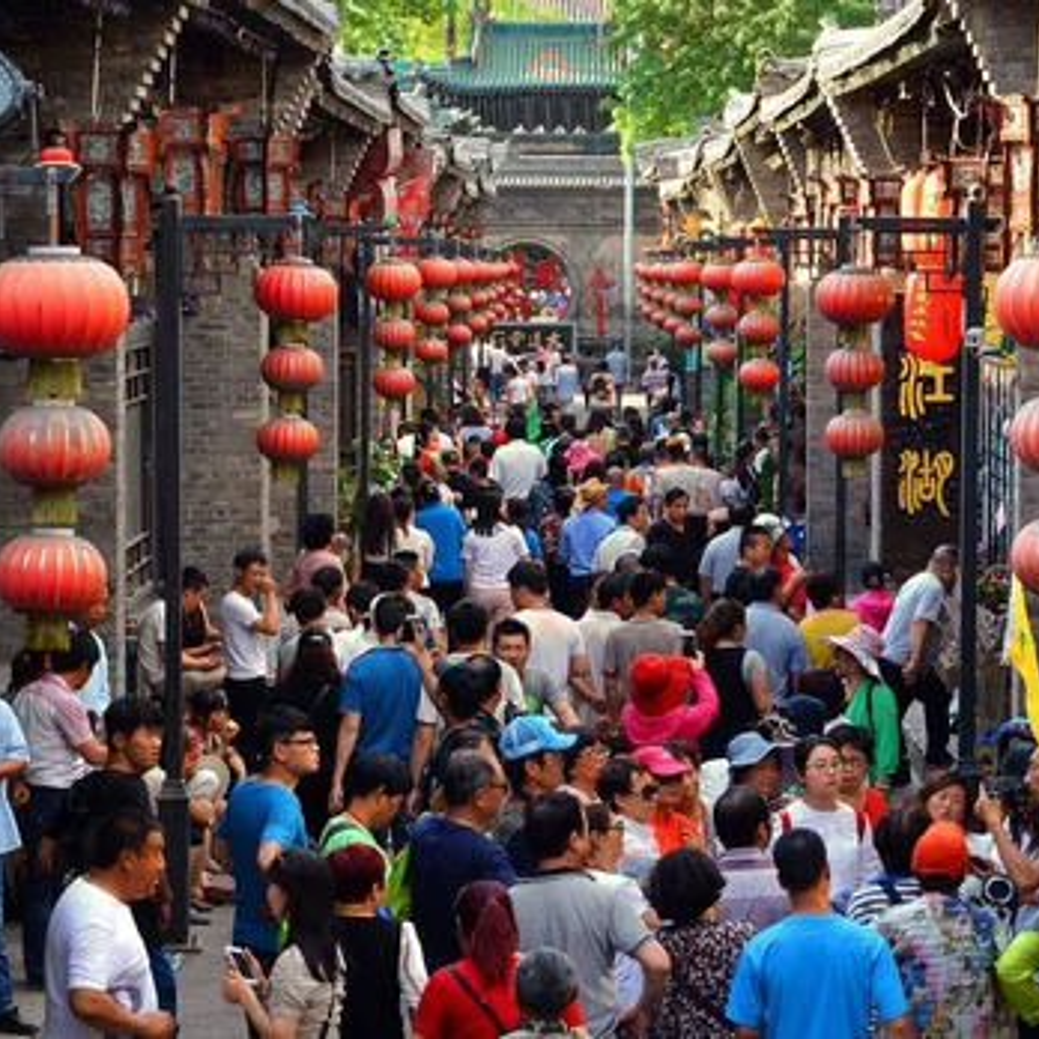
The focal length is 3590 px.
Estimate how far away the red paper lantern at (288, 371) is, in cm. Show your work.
Edges: (260, 367), (324, 367)
Real span ≈ 36.3 cm
Apparent span = 324 − 260 = 64 px
Distance from the camera = focal length × real span / apparent span = 3590 × 36.3 / 64 = 2036.2 cm
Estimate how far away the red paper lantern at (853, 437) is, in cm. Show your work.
Edges: (822, 435), (884, 435)
Real span ≈ 35.8 cm
Apparent span = 884 − 822 = 62 px
Distance from the camera = focal length × real span / apparent span = 3590 × 35.8 / 62 = 2072.9 cm
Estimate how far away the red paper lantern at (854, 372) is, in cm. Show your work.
Edges: (824, 367), (884, 367)
Real span ≈ 36.1 cm
Apparent span = 884 − 824 = 60 px
Distance from the camera = focal length × real span / apparent span = 3590 × 36.1 / 60 = 2160.0 cm
